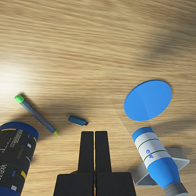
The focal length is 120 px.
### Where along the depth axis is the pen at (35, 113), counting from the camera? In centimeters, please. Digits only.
18.5

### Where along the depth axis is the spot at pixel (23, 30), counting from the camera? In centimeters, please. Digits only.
13.2

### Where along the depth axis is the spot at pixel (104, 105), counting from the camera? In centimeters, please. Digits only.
20.6

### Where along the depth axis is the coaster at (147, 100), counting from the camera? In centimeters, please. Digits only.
21.0

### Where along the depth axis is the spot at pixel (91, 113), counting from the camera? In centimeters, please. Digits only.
21.2

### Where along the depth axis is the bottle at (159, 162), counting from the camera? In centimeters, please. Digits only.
19.5

